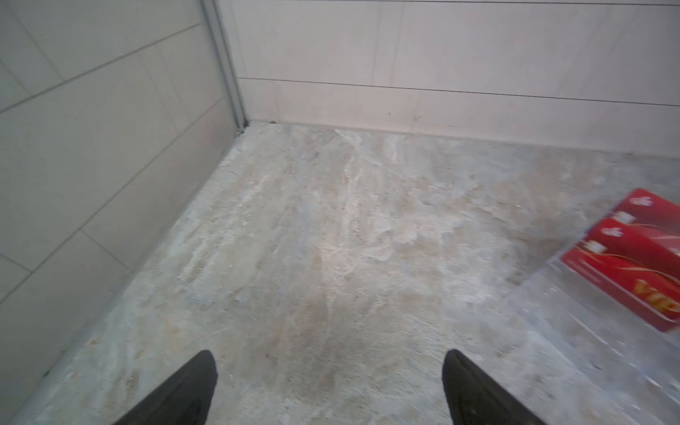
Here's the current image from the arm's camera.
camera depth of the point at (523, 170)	42 centimetres.
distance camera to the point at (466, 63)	43 centimetres.
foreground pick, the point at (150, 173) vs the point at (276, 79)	The point at (150, 173).
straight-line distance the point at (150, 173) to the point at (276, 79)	30 centimetres.
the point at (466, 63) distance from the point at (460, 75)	2 centimetres.
